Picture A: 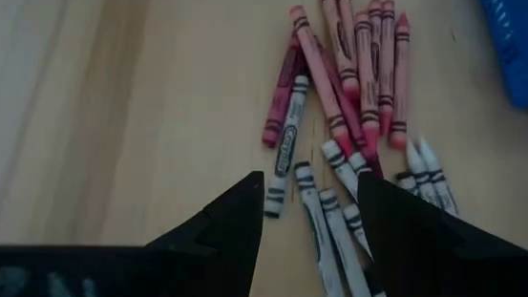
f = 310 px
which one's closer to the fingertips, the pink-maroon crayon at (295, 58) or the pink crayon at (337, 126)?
the pink crayon
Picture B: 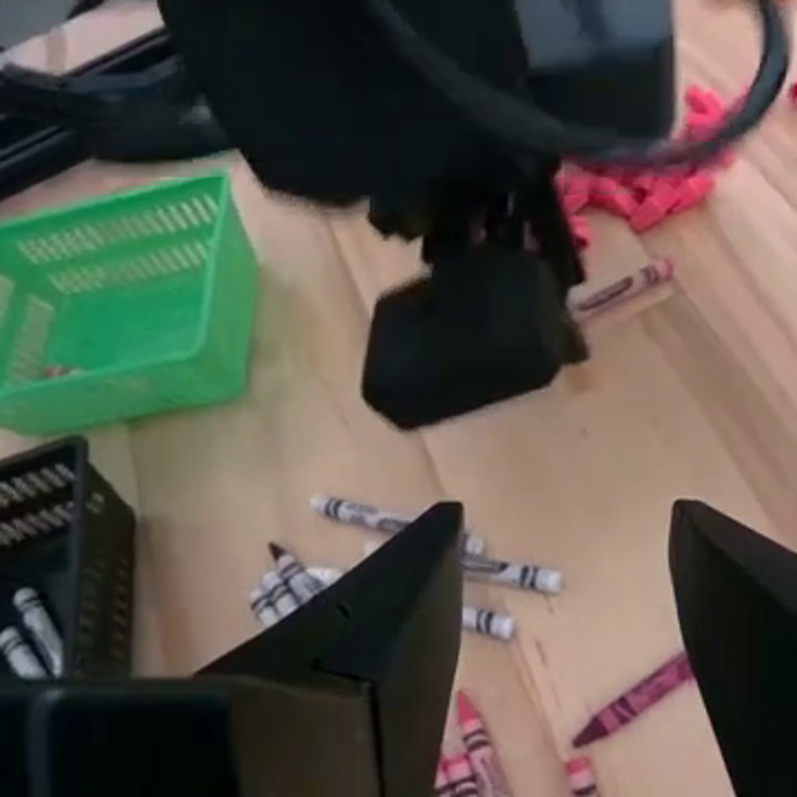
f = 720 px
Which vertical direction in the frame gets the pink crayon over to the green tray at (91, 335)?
up
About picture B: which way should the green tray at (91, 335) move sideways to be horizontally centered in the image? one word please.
right
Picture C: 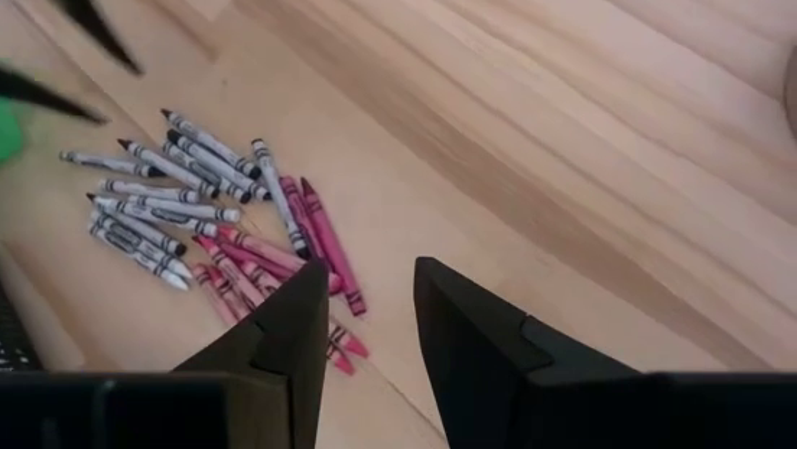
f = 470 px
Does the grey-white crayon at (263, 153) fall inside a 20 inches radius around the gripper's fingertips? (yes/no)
yes
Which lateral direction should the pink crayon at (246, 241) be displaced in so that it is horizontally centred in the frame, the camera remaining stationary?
right
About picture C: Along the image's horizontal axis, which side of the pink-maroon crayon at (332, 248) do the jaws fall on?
right
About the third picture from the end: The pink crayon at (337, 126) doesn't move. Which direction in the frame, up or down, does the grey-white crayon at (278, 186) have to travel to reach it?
up
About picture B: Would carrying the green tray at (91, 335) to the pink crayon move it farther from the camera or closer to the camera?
closer
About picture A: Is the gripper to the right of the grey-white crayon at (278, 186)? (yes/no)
yes
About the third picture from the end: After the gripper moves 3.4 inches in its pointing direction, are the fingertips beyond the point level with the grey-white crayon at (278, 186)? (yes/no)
yes
